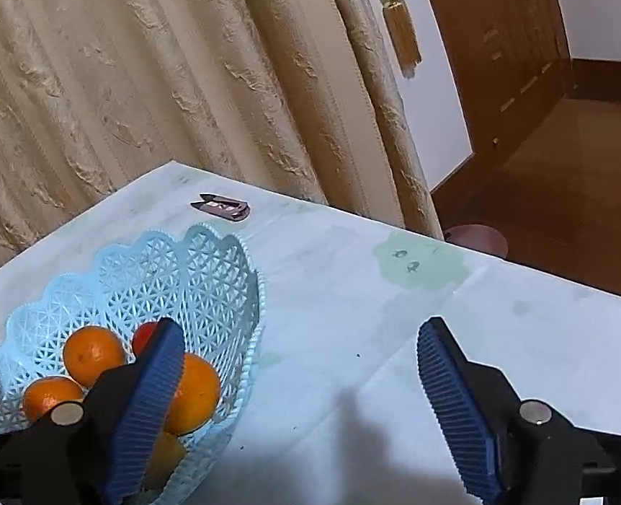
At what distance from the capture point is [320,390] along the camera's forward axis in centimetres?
19.4

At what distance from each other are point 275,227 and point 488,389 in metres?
0.262

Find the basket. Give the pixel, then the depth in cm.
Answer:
[187, 275], 25.8 cm

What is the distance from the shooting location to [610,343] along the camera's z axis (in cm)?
15.0

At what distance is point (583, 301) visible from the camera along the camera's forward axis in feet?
0.565

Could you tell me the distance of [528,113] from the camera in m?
1.711

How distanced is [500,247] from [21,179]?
1.306 m

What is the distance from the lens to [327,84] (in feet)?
2.856

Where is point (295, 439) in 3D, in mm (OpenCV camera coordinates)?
(-6, 80, 177)

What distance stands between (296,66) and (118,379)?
0.866 meters

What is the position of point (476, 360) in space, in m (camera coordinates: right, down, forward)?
(0.070, 0.047, 0.175)

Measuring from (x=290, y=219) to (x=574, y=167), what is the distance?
159.0 cm

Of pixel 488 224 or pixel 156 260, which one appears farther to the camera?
pixel 488 224

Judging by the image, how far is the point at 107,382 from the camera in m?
0.086

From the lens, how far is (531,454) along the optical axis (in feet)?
0.221

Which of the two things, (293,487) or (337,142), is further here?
(337,142)

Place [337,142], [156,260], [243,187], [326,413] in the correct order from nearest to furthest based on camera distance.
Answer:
1. [326,413]
2. [156,260]
3. [243,187]
4. [337,142]

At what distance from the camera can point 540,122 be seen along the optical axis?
1799mm
